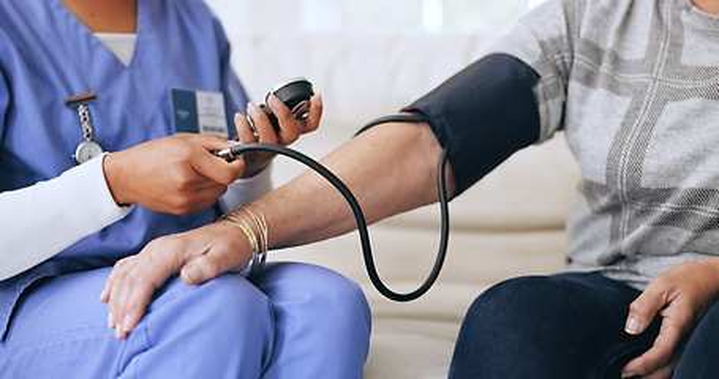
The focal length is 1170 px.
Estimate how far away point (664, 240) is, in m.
1.26
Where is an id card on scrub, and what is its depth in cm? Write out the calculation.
Position in the image: (199, 112)
Edges: (173, 100), (226, 123)
Size in pixels = √((226 - 173)² + (123 - 100)²) = 58 px
Physical size ≈ 6.7 cm
Distance = focal length · physical size / size in pixels = 1170 · 6.7 / 58 = 135.2 cm
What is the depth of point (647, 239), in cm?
126.7
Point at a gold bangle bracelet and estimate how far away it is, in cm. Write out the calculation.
Position in the image: (252, 236)
Edges: (245, 206), (259, 270)
Size in pixels = √((259 - 245)² + (270 - 206)²) = 66 px
Physical size ≈ 6.8 cm
Distance = focal length · physical size / size in pixels = 1170 · 6.8 / 66 = 120.5 cm
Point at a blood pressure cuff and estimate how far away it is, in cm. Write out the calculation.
Position in the image: (482, 116)
Edges: (454, 195), (522, 62)
Size in pixels = √((522 - 454)² + (195 - 62)²) = 149 px
Physical size ≈ 16.6 cm
Distance = focal length · physical size / size in pixels = 1170 · 16.6 / 149 = 130.3 cm
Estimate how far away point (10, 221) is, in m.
1.13
